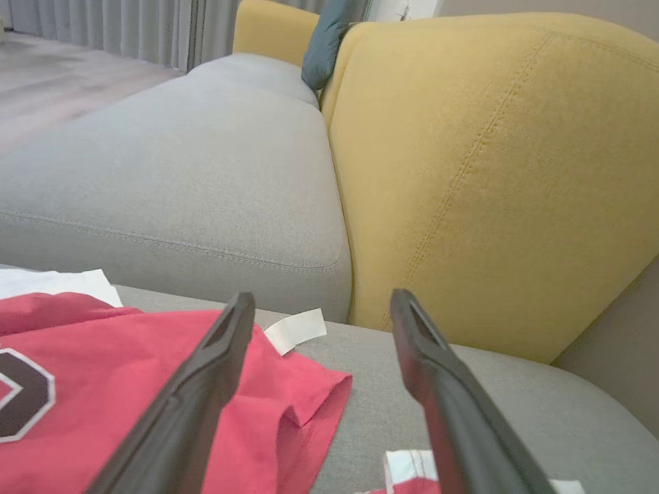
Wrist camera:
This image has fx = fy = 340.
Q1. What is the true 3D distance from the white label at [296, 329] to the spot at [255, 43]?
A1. around 259.0 centimeters

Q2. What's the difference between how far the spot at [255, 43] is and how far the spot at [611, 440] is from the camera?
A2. around 209.2 centimeters

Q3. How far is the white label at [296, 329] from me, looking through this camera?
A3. around 30.6 centimeters

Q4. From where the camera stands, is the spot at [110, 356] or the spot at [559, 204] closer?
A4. the spot at [110, 356]

